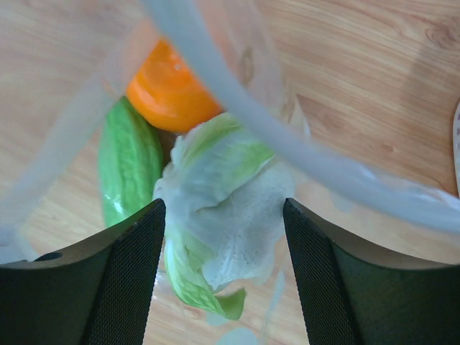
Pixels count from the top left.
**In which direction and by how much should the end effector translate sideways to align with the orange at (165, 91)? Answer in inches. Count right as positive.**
-1.5

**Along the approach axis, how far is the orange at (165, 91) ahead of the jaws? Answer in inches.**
3.0

